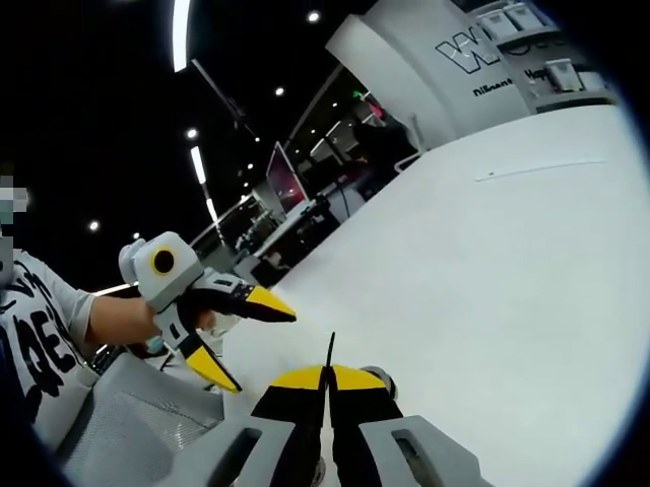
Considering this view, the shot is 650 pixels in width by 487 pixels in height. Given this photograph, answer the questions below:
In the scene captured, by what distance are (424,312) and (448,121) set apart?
7.146 ft

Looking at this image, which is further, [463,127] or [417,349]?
[463,127]

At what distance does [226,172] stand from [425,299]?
13.863ft

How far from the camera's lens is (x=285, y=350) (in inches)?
11.09

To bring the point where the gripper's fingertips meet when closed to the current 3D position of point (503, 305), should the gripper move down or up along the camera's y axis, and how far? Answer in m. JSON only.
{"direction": "up", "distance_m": 0.026}

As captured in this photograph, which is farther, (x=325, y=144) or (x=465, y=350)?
(x=325, y=144)

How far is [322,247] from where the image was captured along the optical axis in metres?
0.64

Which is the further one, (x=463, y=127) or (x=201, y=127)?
(x=201, y=127)

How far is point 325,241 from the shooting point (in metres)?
0.67

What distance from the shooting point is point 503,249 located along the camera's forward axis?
16.4 centimetres

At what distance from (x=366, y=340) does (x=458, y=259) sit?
13.4 centimetres

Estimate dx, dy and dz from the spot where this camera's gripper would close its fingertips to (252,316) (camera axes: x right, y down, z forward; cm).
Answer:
(-7.2, -1.0, 5.8)

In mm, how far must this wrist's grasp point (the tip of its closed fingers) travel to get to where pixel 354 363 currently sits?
75

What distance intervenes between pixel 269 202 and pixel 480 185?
4.68 meters

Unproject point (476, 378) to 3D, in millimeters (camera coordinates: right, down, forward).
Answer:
(97, 78, 98)

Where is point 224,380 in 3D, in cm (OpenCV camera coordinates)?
(-7.3, 8.7, 12.3)

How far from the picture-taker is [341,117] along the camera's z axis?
3246 mm

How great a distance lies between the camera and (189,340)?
0.14m

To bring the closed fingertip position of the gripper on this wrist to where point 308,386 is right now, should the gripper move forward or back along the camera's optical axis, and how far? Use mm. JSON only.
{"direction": "back", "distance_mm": 48}

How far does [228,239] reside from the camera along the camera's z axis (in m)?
4.19

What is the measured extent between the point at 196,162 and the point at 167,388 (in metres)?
3.12

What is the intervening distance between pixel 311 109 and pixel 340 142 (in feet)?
2.85

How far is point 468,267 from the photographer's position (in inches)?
7.32

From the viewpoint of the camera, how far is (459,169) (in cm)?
42.8

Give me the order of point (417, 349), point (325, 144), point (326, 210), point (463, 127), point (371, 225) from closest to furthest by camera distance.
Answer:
point (417, 349)
point (371, 225)
point (326, 210)
point (463, 127)
point (325, 144)

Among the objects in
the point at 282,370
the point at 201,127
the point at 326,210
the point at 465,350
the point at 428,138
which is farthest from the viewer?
the point at 201,127

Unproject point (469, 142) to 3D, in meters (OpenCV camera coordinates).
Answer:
(0.545, -0.449, 0.595)
